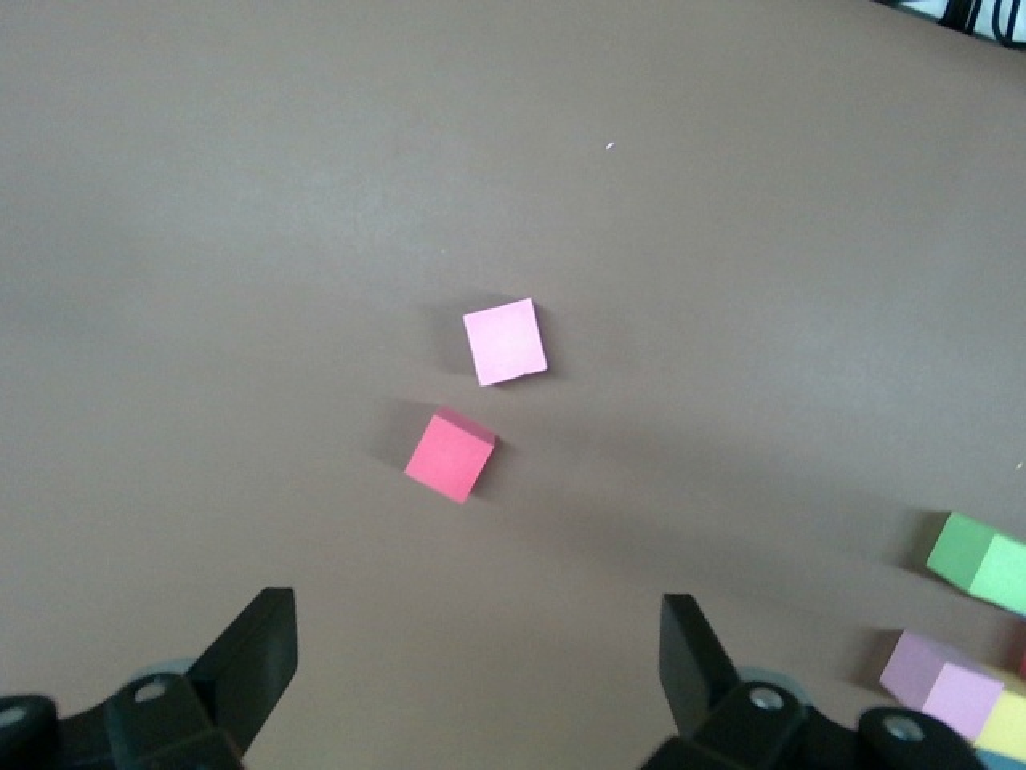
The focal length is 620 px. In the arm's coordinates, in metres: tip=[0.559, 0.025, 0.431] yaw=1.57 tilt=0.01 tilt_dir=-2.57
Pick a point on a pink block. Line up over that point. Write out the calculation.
Pink block: at (451, 456)
Where the gripper would land: (509, 419)
Gap right in the image ≈ -0.050 m
Gap up in the image ≈ -0.025 m
Image right, in the arm's axes = (cos(yaw), sin(yaw)) = (cos(1.57), sin(1.57)) = (0.001, 1.000)
Image up, in the arm's axes = (-sin(yaw), cos(yaw)) = (-1.000, 0.001)
Move = gap right × image right + gap up × image up = -0.050 × (0.001, 1.000) + (-0.025) × (-1.000, 0.001) = (0.025, -0.050) m
Goal = tip + move = (0.559, 0.025) + (0.025, -0.050) = (0.584, -0.025) m
Length of the move = √(0.025² + (-0.050)²) = 0.056 m
Lined up before moving (within 0.02 m)? 0.056 ≥ 0.02, so no
